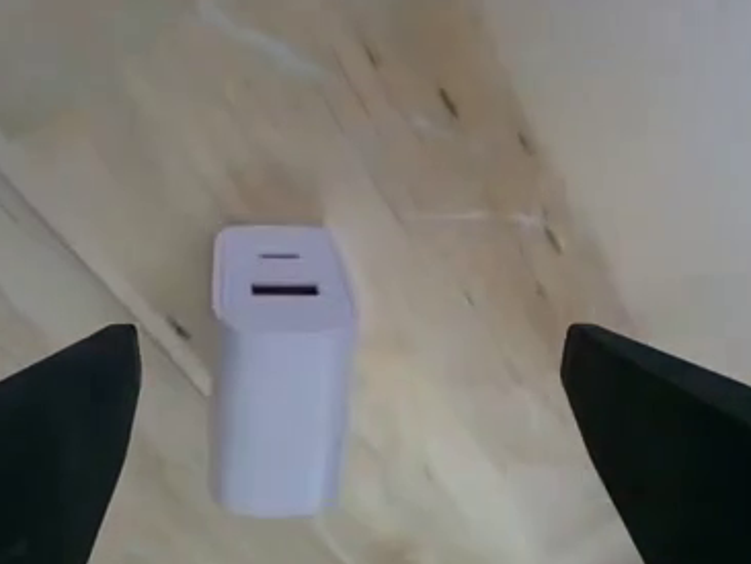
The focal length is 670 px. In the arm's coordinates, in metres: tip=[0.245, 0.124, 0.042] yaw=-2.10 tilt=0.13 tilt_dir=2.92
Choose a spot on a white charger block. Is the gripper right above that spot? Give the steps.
White charger block: at (275, 372)
Going straight down, the gripper lands at: (354, 221)
Gap right in the image ≈ -0.018 m
Gap up in the image ≈ -0.009 m
Image right, in the arm's axes = (cos(yaw), sin(yaw)) = (cos(-2.10), sin(-2.10)) = (-0.505, -0.863)
Image up, in the arm's axes = (-sin(yaw), cos(yaw)) = (0.863, -0.505)
Move = gap right × image right + gap up × image up = -0.018 × (-0.505, -0.863) + (-0.009) × (0.863, -0.505) = (0.001, 0.020) m
Target = tip + move = (0.245, 0.124) + (0.001, 0.020) = (0.246, 0.144) m
Distance to move = √(0.001² + 0.020²) = 0.02002 m
Lined up (within 0.02 m)? 0.02002 ≥ 0.02, so no
